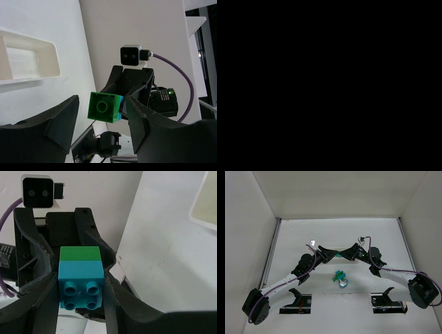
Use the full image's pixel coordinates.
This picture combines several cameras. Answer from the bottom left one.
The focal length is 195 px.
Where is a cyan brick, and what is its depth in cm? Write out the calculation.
Pixel: (79, 286)
Edges: (81, 260), (81, 307)
Apparent size = 307 − 260 = 47 px
True size ≈ 3.4 cm
Distance = focal length × true size ÷ apparent size = 195 × 3.4 ÷ 47 = 14.1 cm
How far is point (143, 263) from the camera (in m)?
0.527
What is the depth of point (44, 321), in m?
0.091
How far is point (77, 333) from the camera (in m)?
0.975
